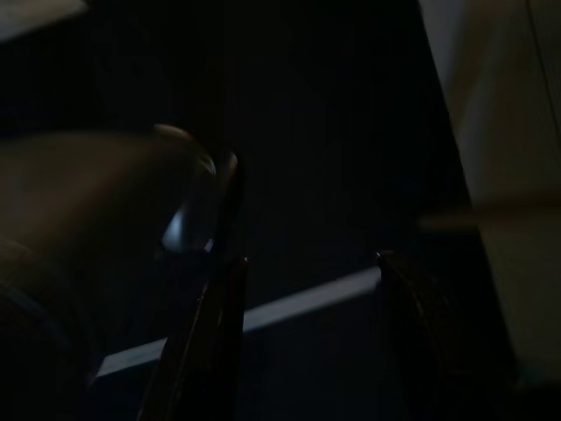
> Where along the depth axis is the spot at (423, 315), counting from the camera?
around 2.9 inches
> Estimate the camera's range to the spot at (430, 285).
around 3.2 inches
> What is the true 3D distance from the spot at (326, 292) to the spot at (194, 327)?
around 21.2 inches
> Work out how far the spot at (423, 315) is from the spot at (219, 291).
around 1.8 inches
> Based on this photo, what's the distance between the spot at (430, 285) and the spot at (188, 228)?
around 7.7 inches
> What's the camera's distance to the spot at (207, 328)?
around 2.8 inches
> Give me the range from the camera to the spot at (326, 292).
around 23.2 inches
